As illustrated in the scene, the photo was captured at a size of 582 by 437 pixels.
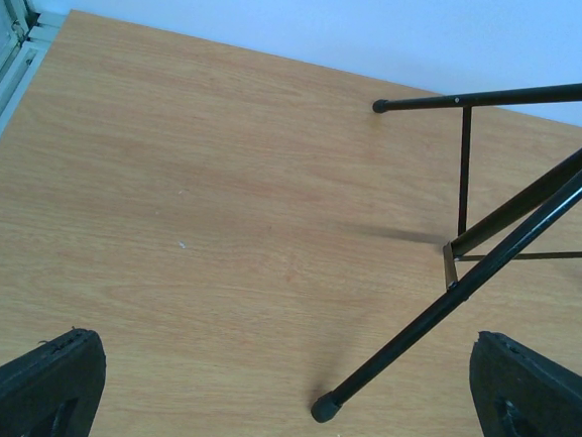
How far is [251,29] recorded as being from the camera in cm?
51.6

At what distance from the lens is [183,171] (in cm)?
42.3

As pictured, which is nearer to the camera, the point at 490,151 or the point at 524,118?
the point at 490,151

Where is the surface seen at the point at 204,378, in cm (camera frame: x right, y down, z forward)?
(-7.4, 13.6, 33.4)

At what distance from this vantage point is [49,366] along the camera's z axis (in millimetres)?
75

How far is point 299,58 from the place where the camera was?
1.808 feet

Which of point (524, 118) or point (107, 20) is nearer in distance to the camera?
point (107, 20)

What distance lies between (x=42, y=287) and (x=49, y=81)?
0.801 ft

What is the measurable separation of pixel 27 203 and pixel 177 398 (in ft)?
0.75

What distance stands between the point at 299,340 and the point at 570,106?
0.57 meters

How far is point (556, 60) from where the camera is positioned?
21.11 inches

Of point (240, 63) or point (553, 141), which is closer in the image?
point (240, 63)

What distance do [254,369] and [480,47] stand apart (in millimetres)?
493

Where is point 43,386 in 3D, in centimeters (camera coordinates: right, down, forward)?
(-4.7, 3.2, 7.3)

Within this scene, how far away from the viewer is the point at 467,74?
1.846 feet

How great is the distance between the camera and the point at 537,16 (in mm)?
483

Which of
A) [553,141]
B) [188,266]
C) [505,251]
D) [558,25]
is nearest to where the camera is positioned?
[505,251]

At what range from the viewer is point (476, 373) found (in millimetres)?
92

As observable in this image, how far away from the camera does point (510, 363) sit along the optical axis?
7.8 cm

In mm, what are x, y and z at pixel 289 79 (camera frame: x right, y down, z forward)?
(-2, -188, 531)

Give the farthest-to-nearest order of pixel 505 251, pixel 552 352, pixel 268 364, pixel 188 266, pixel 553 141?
pixel 553 141 → pixel 552 352 → pixel 188 266 → pixel 268 364 → pixel 505 251

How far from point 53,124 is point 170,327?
25.3 centimetres

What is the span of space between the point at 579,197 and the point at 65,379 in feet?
0.96
